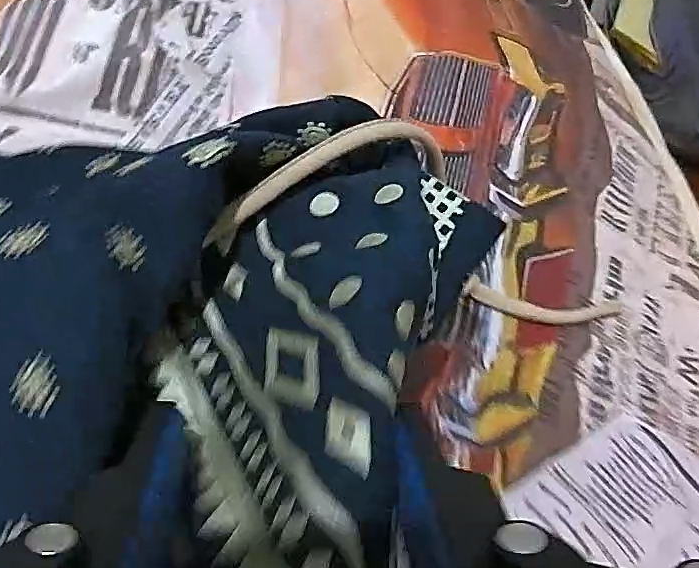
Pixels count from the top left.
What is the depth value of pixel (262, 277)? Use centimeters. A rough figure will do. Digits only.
15
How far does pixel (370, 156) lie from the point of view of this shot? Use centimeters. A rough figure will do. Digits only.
18
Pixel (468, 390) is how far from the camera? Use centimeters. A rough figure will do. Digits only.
20
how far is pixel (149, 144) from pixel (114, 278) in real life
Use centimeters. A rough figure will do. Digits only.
13
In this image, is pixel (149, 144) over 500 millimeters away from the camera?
no
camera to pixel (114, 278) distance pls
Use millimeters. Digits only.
127
